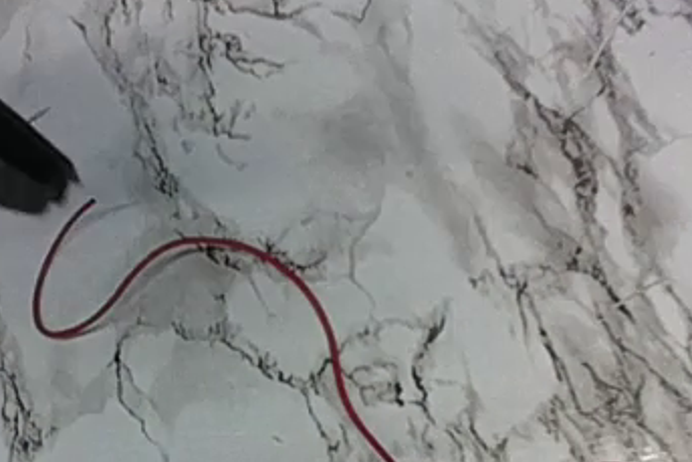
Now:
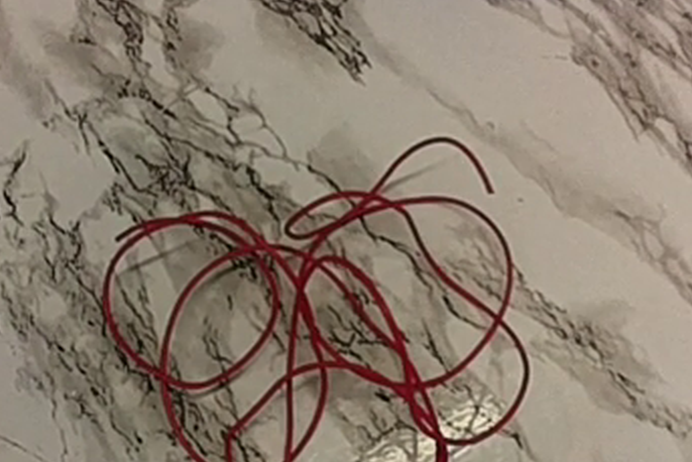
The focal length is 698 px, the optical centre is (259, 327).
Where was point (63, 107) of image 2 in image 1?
[497, 264]
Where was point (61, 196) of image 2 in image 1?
[487, 396]
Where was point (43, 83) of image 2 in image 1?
[471, 219]
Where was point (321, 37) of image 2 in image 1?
out of view
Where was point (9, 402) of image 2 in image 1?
out of view
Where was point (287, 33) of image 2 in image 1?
out of view
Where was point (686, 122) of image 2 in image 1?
out of view
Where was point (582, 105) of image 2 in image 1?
out of view
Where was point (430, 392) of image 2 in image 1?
out of view
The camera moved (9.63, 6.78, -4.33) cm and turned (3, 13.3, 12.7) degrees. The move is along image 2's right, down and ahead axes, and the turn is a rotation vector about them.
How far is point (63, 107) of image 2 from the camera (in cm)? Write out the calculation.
Match in image 1: (497, 264)
Lens distortion: too large to triangulate
Estimated depth ≈ 25.7 cm
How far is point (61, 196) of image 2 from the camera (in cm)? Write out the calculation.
Match in image 1: (487, 396)
Lens distortion: too large to triangulate
Estimated depth ≈ 24.5 cm
